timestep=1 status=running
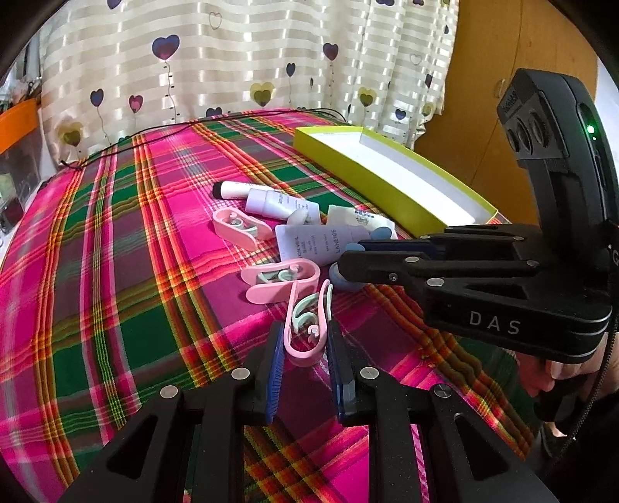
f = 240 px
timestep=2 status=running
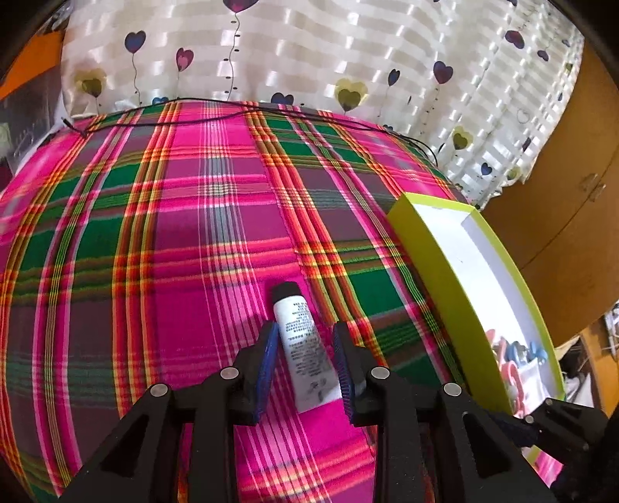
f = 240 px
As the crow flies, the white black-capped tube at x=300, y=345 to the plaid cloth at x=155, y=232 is 124 millimetres.
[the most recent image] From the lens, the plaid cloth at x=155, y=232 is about 143 millimetres away.
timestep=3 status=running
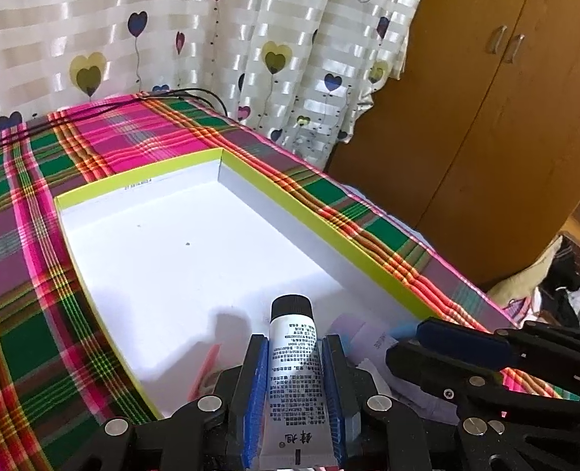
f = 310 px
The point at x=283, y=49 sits 609 millimetres from the camera.
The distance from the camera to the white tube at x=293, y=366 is 105 millimetres.
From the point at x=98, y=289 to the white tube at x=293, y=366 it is 134 millimetres.
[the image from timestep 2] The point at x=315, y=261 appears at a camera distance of 169 millimetres.
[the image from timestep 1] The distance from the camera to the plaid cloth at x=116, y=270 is 150 millimetres.
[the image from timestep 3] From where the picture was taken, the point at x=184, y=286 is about 183 millimetres away.
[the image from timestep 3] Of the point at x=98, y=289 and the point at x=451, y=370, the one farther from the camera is the point at x=98, y=289.
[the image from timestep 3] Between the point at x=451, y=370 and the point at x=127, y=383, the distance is 156 millimetres.
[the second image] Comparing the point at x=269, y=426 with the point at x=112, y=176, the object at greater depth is the point at x=112, y=176.
